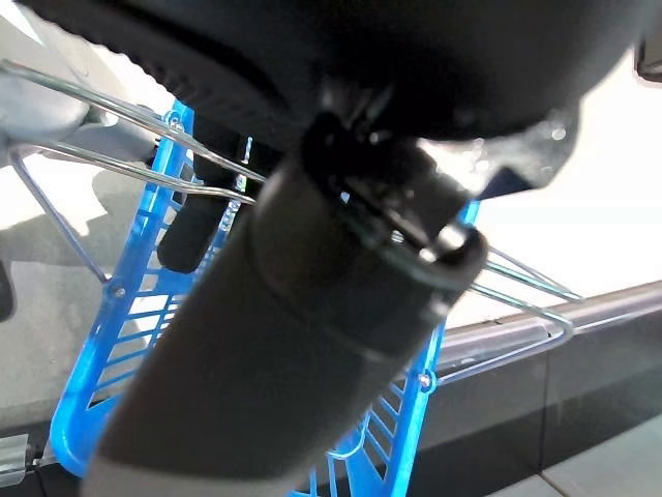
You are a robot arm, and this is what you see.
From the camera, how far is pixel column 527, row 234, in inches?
29.0 in
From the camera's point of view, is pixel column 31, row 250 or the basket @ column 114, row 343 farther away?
pixel column 31, row 250
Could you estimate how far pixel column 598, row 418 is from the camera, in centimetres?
68.9 cm
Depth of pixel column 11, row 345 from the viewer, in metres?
0.454 m
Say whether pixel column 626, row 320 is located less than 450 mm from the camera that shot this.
nope
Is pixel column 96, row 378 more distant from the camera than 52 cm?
nope
